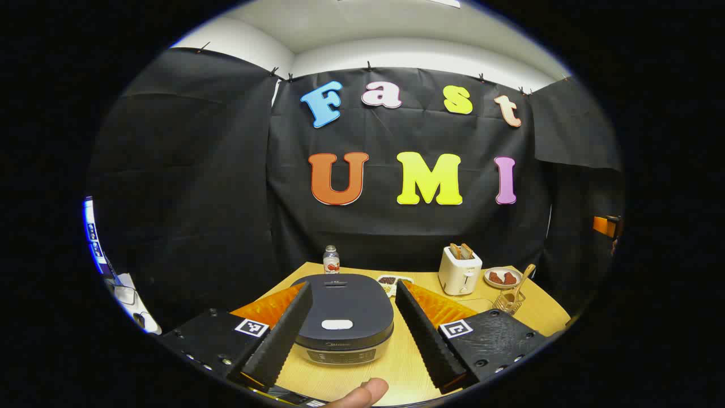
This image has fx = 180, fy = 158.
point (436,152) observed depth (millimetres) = 838
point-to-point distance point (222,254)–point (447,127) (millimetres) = 1369
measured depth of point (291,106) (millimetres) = 864
